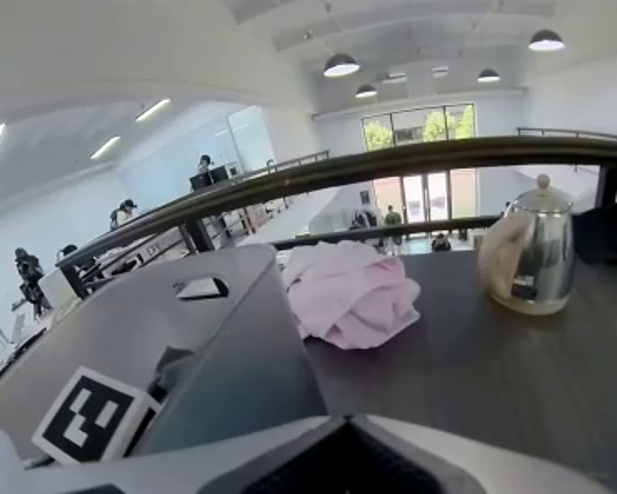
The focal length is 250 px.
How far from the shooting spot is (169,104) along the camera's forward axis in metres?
4.679

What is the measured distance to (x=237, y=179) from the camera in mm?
4070

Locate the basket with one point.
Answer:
[214,344]

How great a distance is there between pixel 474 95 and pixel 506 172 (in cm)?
223.8

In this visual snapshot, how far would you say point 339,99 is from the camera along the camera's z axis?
5.970m

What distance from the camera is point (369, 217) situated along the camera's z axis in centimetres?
655.8

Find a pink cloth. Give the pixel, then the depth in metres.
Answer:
(354, 297), 0.370 metres

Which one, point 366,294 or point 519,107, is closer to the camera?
point 366,294

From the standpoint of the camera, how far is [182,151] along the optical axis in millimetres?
5420

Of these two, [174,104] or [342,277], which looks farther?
[174,104]

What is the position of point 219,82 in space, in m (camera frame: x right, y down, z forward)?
(-1.324, -2.371, 3.373)

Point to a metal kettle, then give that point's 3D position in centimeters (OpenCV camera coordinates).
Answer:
[529,251], at (33.6, -0.5, 29.9)

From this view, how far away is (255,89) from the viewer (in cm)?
423.6

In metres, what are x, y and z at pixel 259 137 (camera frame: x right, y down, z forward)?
(-1.018, -2.206, 5.030)

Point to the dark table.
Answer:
[616, 376]

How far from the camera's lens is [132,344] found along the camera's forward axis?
0.279m

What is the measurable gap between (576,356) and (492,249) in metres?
0.208

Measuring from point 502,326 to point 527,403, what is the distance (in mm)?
148

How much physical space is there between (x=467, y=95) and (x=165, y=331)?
24.570ft

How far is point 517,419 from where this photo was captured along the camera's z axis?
0.183m

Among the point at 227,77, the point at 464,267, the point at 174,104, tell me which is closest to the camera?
the point at 464,267
